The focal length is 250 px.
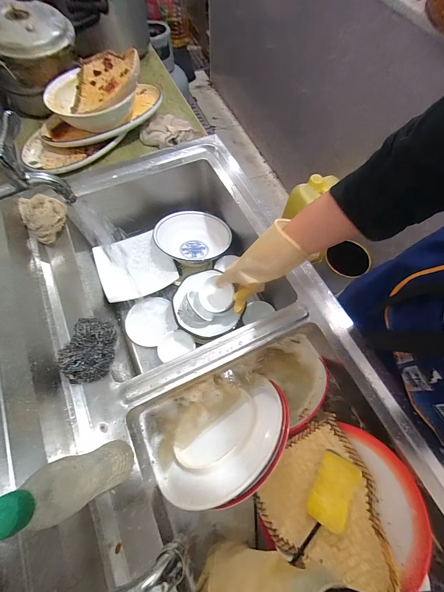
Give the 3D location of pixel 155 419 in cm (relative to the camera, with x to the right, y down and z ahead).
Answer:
(-13.7, 25.3, 50.5)

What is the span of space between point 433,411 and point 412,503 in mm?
183

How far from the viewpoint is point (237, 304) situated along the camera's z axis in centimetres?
58.1

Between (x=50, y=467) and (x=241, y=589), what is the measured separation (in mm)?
316

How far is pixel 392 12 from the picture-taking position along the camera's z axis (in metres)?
0.853

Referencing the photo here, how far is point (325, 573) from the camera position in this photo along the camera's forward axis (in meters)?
0.298

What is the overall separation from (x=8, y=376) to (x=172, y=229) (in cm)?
57.6

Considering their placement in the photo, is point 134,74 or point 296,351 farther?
point 134,74

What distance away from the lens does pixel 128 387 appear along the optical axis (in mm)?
453

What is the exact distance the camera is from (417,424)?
1.406ft

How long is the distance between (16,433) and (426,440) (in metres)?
0.635

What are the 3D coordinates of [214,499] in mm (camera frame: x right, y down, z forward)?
(-12, 310, 369)

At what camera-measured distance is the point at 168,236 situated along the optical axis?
2.617 feet

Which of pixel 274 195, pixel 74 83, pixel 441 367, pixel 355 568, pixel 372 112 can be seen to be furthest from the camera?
pixel 274 195

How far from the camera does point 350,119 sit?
1179 mm

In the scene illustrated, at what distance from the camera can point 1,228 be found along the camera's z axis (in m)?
0.500

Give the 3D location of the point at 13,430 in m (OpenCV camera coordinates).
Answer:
(-0.269, 0.175, 0.320)

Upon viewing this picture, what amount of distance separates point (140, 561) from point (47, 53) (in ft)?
4.020

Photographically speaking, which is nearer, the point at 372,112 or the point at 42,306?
the point at 42,306

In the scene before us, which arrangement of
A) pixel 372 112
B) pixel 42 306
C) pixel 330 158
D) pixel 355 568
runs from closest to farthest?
pixel 355 568 < pixel 42 306 < pixel 372 112 < pixel 330 158

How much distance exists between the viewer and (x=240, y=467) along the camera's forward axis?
394mm

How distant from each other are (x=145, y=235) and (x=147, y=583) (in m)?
0.755

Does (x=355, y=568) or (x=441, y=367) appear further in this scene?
(x=355, y=568)
